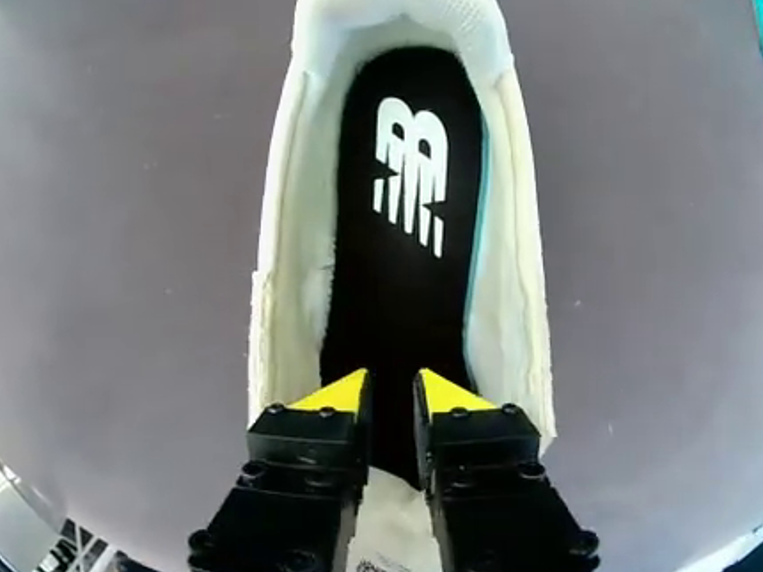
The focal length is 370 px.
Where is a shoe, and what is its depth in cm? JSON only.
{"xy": [398, 269], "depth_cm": 14.0}
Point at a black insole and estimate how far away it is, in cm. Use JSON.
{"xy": [410, 148], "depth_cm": 13.8}
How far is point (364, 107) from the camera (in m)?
0.14
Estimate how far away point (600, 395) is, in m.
0.20
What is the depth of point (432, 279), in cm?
13.9
